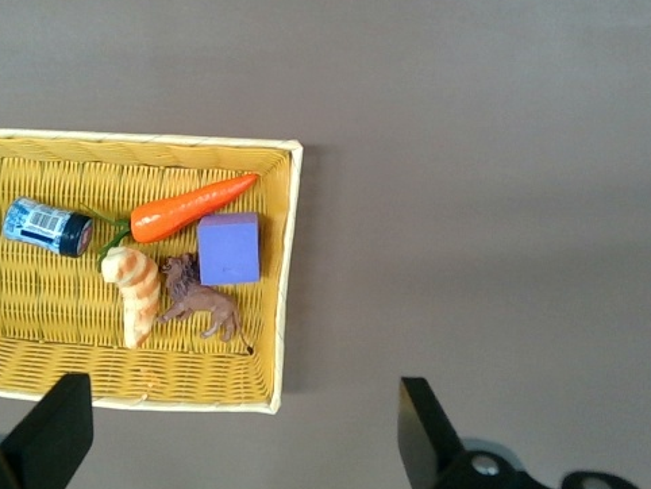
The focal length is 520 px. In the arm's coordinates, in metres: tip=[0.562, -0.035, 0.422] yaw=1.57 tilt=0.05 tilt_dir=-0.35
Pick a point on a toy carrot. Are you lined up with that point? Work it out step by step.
Toy carrot: at (157, 219)
Spot straight below the gripper: (277, 195)
Error right in the picture ≈ -0.127 m
Error up in the picture ≈ -0.024 m
Picture right, in the arm's axes = (cos(yaw), sin(yaw)) = (cos(1.57), sin(1.57)) = (0.001, 1.000)
Picture up, in the arm's axes = (-sin(yaw), cos(yaw)) = (-1.000, 0.001)
Move = error right × picture right + error up × picture up = -0.127 × (0.001, 1.000) + (-0.024) × (-1.000, 0.001) = (0.024, -0.127) m
New position = tip + move = (0.562, -0.035) + (0.024, -0.127) = (0.586, -0.162) m
Distance to move = √(0.024² + (-0.127)²) = 0.129 m
Lined up (within 0.02 m)? 0.129 ≥ 0.02, so no
